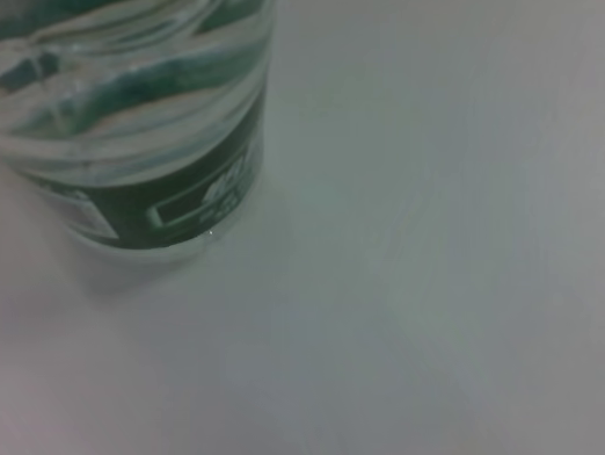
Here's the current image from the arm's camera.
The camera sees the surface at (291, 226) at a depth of 0.205 metres.
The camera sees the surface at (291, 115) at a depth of 0.213 metres.
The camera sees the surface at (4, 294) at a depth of 0.195 metres.
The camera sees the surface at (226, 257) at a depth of 0.202 metres.
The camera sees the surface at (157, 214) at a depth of 0.150 metres.
